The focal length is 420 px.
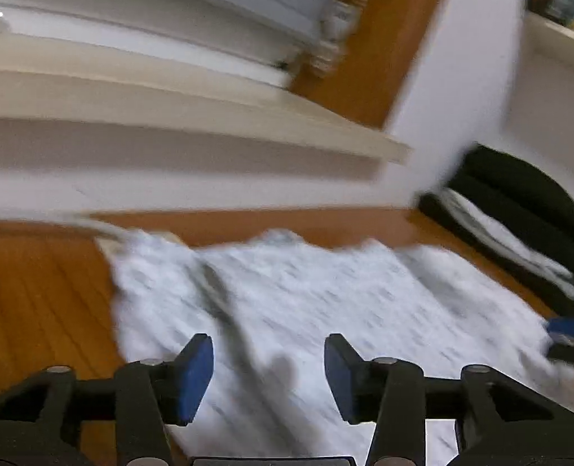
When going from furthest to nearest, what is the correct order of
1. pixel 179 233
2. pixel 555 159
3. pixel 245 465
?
pixel 555 159
pixel 179 233
pixel 245 465

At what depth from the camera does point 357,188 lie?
0.555 metres

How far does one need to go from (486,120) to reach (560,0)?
12.13 inches

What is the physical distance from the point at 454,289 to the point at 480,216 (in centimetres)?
40.5

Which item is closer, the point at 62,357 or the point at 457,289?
the point at 62,357

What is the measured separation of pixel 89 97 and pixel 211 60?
22.3 cm

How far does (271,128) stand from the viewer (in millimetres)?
323

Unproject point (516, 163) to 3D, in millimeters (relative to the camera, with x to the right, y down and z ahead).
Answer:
(457, -140, 747)

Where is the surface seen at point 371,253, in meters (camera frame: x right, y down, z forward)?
(0.067, 0.016, 0.331)

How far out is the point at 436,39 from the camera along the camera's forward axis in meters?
0.495

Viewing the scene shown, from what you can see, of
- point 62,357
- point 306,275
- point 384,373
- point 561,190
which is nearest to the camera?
point 384,373

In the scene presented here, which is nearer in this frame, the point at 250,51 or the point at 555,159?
the point at 250,51

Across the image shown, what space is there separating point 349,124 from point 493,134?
61.6 cm

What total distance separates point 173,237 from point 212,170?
0.077 meters

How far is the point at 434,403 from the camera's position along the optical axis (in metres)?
0.087

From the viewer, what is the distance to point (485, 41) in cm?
60.0

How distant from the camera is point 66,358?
171mm

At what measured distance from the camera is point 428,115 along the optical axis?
1.940 feet

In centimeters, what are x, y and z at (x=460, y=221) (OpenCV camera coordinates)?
(29.8, -2.0, 68.1)

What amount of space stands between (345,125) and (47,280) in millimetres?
300

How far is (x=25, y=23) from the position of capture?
0.800 ft

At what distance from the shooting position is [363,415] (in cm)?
9.8

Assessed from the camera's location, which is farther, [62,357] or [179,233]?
[179,233]
